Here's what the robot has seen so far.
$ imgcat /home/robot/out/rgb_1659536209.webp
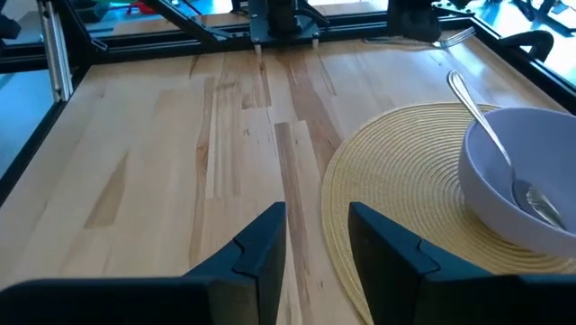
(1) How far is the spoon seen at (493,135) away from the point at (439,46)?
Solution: about 317 millimeters
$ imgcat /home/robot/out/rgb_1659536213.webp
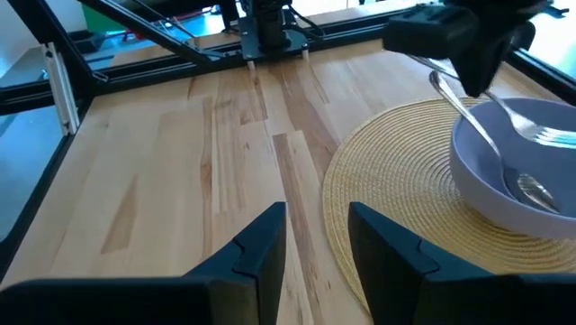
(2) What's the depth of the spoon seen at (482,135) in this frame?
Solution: about 284 millimeters
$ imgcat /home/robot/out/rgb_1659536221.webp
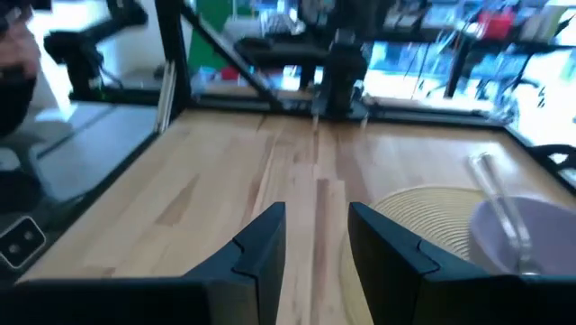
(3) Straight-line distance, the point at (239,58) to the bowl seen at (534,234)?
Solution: about 556 millimeters
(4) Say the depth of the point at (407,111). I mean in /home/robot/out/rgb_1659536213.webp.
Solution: about 411 millimeters
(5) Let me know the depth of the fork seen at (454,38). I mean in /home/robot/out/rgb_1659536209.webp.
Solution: about 538 millimeters
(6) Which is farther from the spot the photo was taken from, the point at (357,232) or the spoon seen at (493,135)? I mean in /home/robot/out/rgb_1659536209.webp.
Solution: the spoon seen at (493,135)
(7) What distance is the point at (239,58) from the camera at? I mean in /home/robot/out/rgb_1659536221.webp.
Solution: about 599 millimeters
